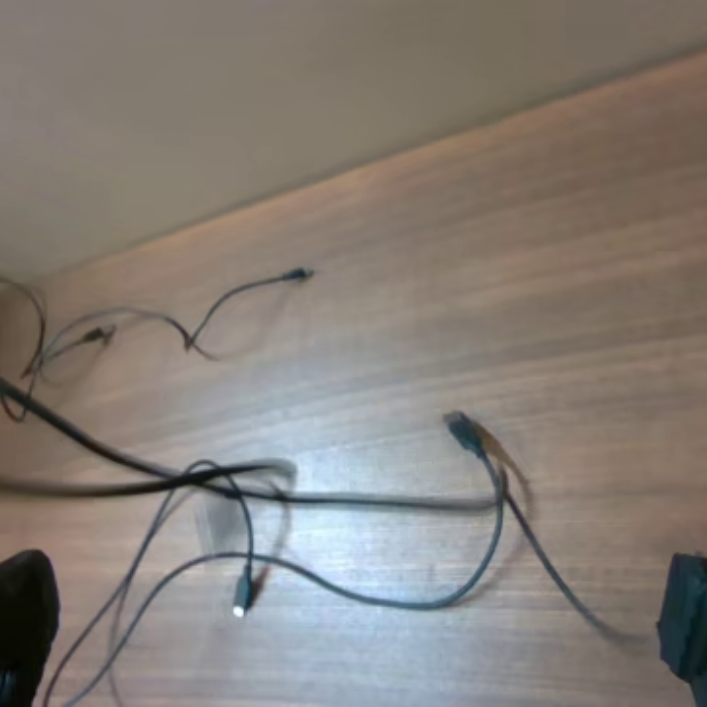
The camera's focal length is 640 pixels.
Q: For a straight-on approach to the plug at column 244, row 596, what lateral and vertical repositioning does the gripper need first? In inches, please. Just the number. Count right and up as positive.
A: (-4.0, -12.4)
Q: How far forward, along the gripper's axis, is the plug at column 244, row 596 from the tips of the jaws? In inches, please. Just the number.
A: 12.0
